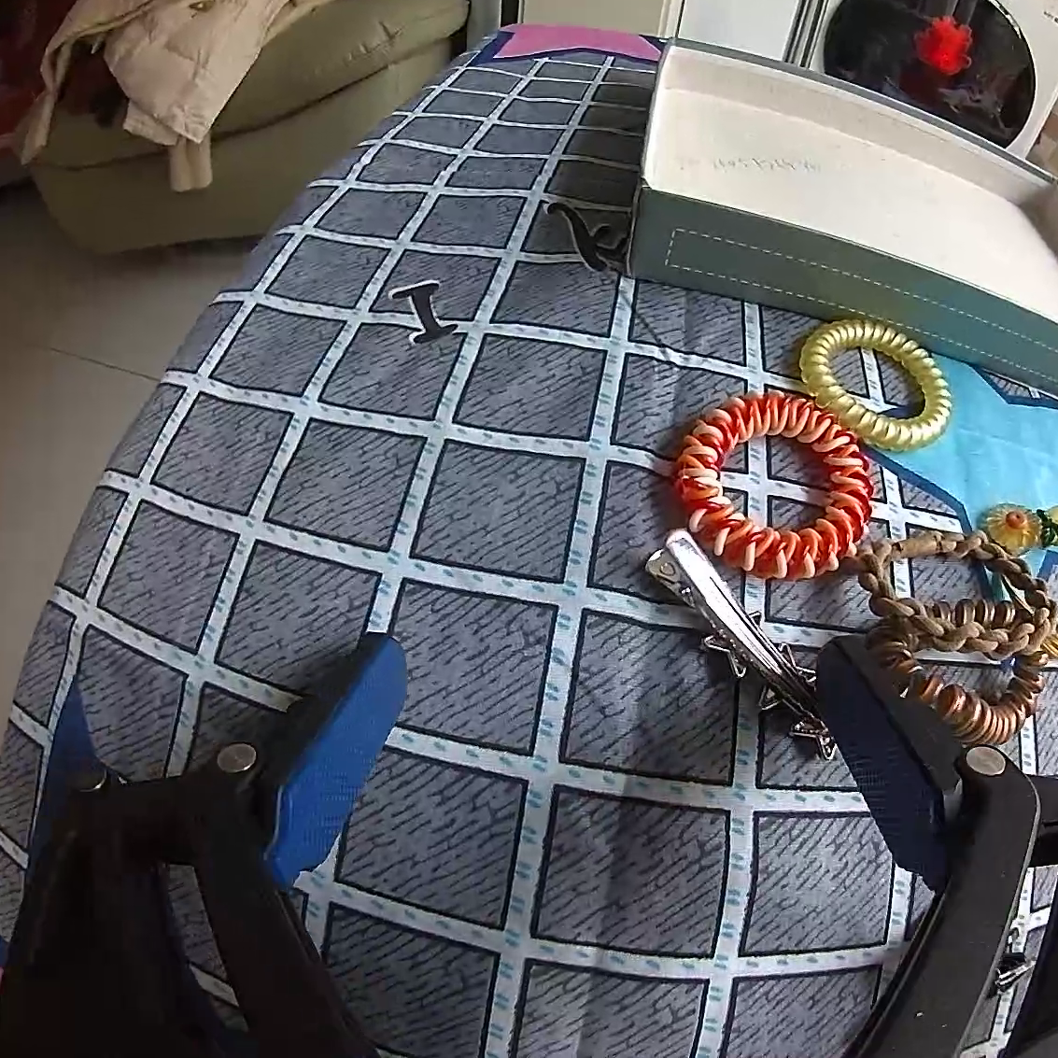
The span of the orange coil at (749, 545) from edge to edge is 5.0 cm.
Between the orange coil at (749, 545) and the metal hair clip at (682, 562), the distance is 1.6 cm.
